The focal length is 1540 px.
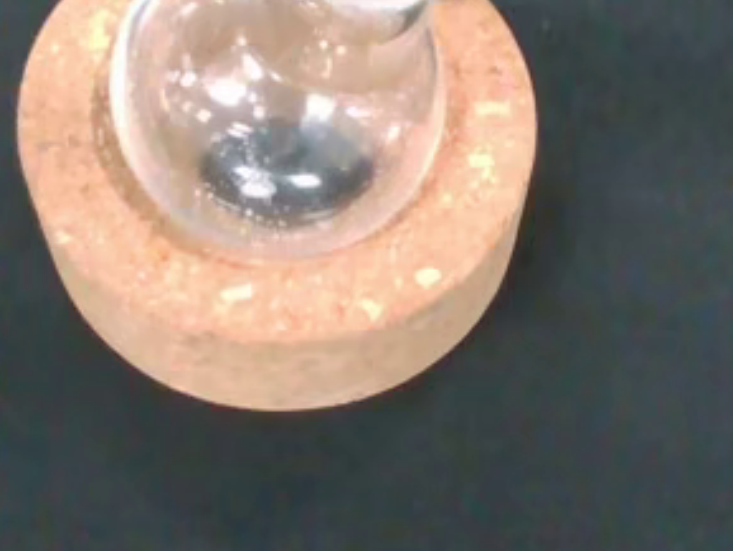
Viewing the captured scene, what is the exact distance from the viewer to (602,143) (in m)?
0.274

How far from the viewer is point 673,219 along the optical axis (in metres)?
0.267

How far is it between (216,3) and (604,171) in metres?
0.084

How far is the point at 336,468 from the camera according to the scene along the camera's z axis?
0.805 feet

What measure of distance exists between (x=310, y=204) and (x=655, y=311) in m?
0.067

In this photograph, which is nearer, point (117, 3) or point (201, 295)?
point (201, 295)

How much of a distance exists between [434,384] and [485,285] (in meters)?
0.019

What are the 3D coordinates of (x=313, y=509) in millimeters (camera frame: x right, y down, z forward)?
(-8, 36, 242)

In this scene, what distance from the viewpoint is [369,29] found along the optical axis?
0.215 metres

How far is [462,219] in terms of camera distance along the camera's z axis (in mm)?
232

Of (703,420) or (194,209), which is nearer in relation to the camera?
(194,209)

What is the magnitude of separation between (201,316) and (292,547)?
4.1cm

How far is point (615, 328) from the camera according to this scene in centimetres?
25.8

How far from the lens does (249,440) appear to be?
0.247m

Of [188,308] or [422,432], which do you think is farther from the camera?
[422,432]

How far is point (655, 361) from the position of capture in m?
0.255

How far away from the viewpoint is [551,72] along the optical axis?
28.0 centimetres

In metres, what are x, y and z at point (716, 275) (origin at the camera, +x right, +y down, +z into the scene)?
(0.060, 0.000, 0.263)

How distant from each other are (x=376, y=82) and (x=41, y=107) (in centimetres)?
5.1

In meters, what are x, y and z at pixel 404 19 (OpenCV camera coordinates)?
(0.005, -0.036, 0.217)
